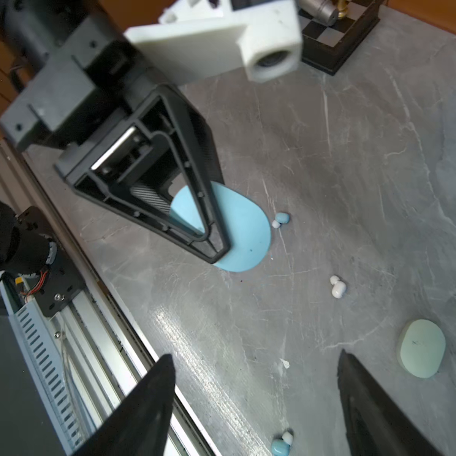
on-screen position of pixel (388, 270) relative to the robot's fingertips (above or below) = above
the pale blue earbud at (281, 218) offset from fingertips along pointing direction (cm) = 28
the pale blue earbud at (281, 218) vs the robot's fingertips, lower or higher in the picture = higher
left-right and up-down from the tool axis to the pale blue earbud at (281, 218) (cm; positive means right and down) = [3, 8]
